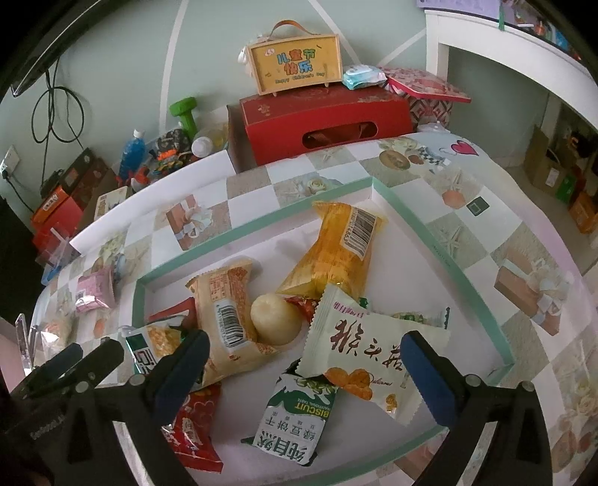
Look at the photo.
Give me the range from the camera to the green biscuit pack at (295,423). About 12.3 cm.
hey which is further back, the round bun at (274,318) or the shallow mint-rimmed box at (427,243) The shallow mint-rimmed box.
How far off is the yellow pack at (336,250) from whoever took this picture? About 16.6 cm.
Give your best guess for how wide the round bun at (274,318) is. About 3.8 cm.
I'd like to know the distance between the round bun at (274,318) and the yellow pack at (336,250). About 6.6 cm.
